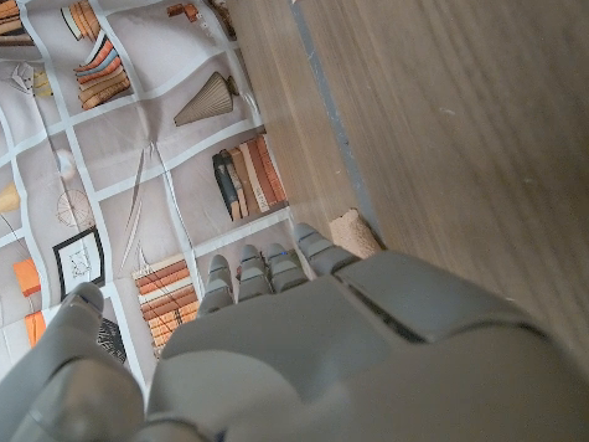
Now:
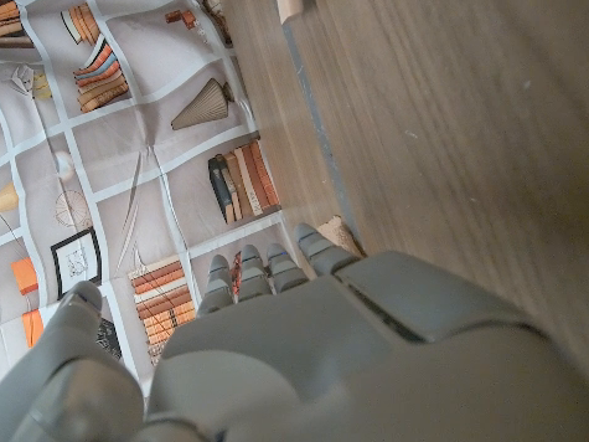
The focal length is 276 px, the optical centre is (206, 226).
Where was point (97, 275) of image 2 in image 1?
[100, 275]
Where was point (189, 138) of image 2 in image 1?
[192, 134]
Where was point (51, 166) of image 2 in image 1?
[52, 165]
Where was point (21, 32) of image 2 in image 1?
[21, 30]
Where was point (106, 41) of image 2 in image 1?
[106, 37]
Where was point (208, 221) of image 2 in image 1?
[214, 219]
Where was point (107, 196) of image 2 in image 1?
[109, 195]
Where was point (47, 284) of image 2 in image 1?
[50, 286]
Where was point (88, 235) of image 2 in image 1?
[91, 235]
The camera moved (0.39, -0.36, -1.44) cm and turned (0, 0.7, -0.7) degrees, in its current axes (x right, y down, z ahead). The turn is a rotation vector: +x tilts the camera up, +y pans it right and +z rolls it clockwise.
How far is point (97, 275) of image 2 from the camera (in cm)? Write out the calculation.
Match in image 1: (100, 275)
Lens distortion: small
Corrected for the turn = (100, 275) rotated by (0, -0.7, 0.7) degrees = (96, 274)
Parallax in x = 96 - 97 = -1 px, too small to triangulate
Estimated depth: about 53.5 cm
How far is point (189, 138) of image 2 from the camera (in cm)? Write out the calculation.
Match in image 1: (192, 134)
Lens distortion: small, but non-square pixels can throw off triangulation
Estimated depth: about 54.9 cm
